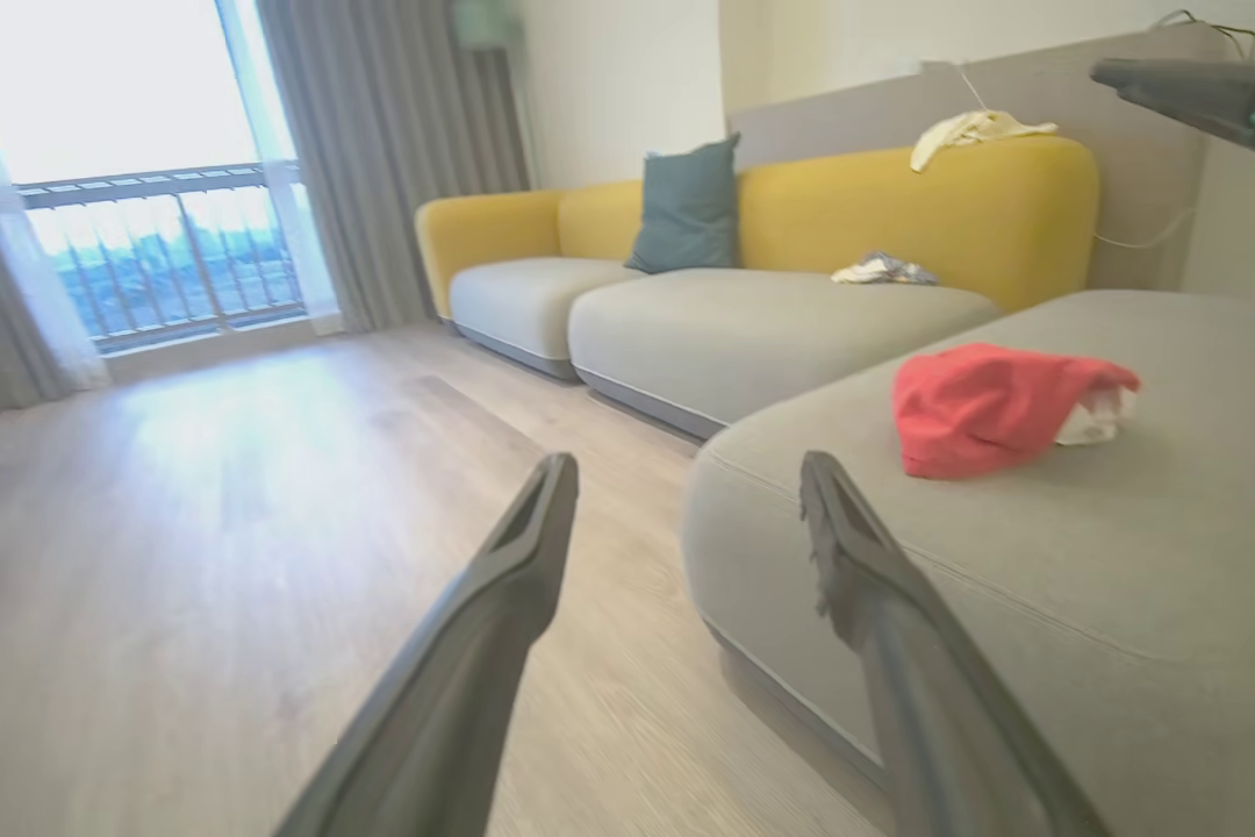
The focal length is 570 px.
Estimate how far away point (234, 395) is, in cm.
230.9
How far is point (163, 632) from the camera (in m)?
0.947
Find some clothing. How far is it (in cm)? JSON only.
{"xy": [984, 126], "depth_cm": 141.1}
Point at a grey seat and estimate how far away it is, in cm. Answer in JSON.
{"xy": [701, 344], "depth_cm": 131.1}
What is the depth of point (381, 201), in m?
3.282
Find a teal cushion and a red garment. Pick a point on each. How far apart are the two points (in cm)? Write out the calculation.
Teal cushion: at (690, 201), depth ≈ 194.2 cm
Red garment: at (984, 396), depth ≈ 47.3 cm
Difference in the image plane ≈ 73.2 cm
Depth difference = 194.2 - 47.3 = 146.9 cm
Total distance = sqrt(difference in the image plane^2 + depth difference^2) = sqrt(73.2^2 + 146.9^2) = 164.1 cm
